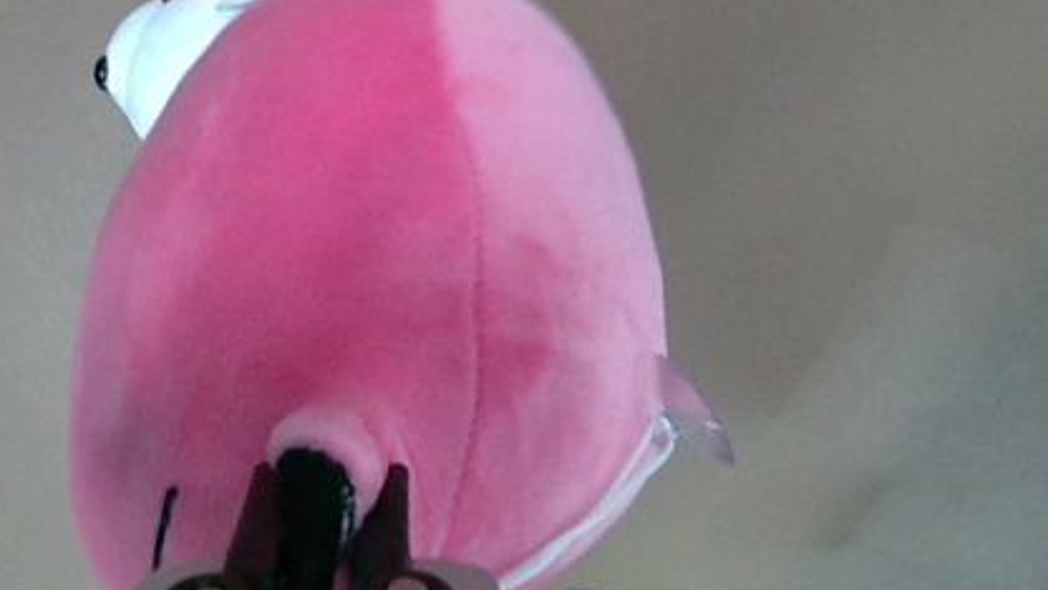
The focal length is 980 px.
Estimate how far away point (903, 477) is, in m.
0.69
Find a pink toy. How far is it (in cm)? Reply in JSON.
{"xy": [374, 258], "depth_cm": 17.8}
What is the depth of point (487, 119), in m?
0.19
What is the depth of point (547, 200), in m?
0.19
